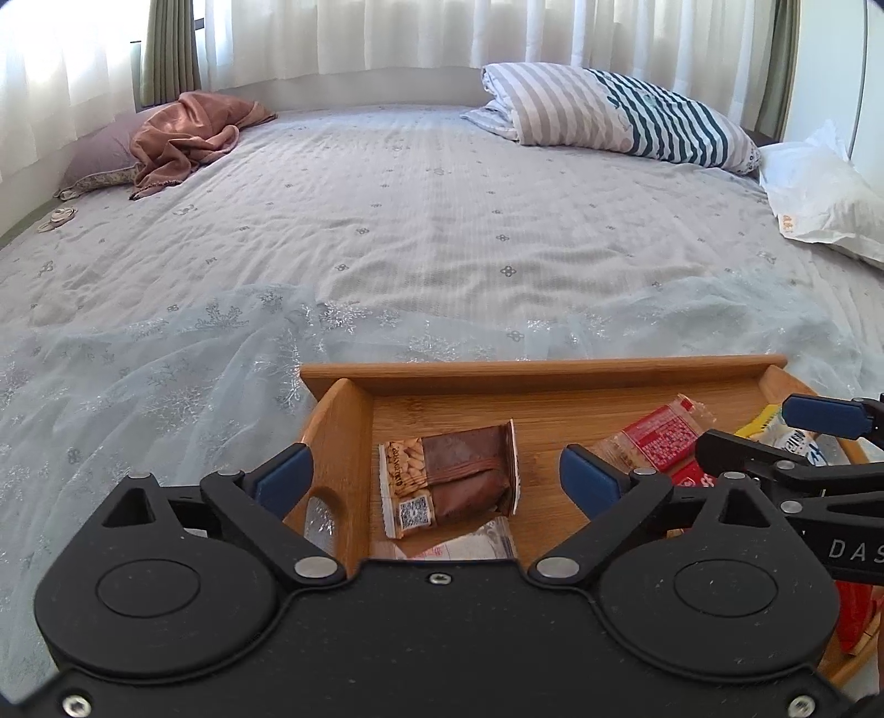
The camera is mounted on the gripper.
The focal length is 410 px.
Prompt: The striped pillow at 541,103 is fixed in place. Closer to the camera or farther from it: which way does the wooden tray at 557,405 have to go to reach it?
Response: farther

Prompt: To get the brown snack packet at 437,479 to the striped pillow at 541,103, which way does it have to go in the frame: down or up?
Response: up

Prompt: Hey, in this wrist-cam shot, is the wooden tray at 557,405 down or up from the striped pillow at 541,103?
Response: down

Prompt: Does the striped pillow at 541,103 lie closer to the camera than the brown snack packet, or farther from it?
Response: farther

